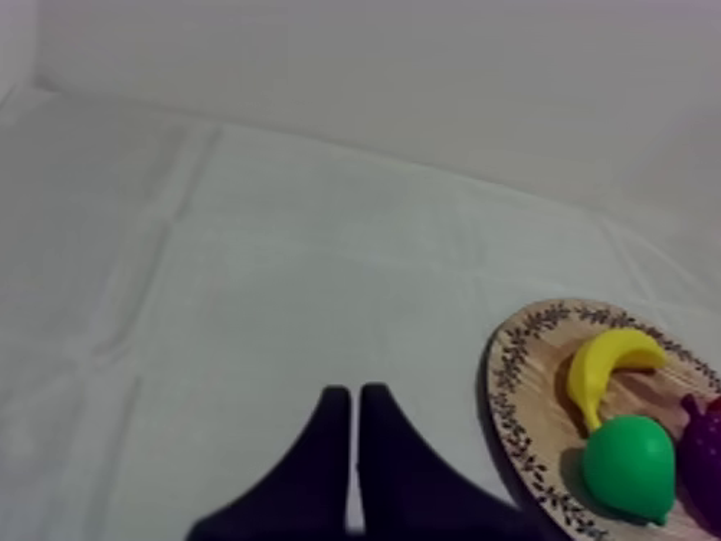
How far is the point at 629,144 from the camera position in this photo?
0.707 metres

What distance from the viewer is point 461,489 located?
7.6 centimetres

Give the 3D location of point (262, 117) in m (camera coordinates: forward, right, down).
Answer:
(0.664, -0.120, -0.190)

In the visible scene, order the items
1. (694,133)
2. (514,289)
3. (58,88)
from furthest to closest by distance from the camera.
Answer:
(694,133) > (58,88) > (514,289)

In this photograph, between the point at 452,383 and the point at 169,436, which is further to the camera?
the point at 452,383

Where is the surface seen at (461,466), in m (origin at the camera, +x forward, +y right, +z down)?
(0.342, 0.066, 0.127)

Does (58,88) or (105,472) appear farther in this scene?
(58,88)

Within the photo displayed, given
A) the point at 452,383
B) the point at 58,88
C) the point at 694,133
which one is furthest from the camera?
the point at 694,133

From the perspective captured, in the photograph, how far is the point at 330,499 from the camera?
7.5cm

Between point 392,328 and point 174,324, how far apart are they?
16.8 cm

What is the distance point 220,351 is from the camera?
36.5 centimetres

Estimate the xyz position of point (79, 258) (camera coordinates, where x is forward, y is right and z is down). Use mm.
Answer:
(395, -218, -10)

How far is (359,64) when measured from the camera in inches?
25.15

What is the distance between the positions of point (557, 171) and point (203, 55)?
485 millimetres

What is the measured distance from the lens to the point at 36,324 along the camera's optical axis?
0.331 metres

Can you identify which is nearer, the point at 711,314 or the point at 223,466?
the point at 223,466

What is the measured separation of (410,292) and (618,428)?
215 mm

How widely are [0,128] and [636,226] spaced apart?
859 millimetres

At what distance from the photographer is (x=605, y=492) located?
322 millimetres

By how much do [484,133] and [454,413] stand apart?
1.399ft

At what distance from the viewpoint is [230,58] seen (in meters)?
0.620

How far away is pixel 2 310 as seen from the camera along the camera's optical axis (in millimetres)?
329

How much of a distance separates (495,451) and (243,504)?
324mm
